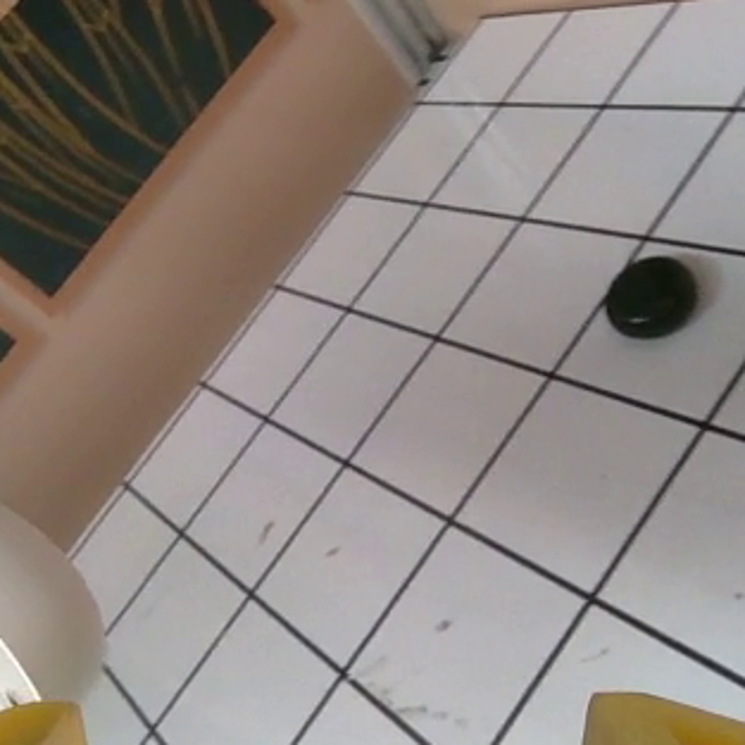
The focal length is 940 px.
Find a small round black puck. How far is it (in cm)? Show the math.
Pixel: (650, 301)
Opposite edges: (608, 298), (696, 298)
Apparent span = 696 - 608 = 88 px
Real span: about 4.6 cm
Distance from the camera = focal length * real span / apparent span = 940 * 4.6 / 88 = 49.1 cm
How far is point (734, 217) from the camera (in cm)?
51.1
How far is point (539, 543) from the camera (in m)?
0.47
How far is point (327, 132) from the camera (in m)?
0.86
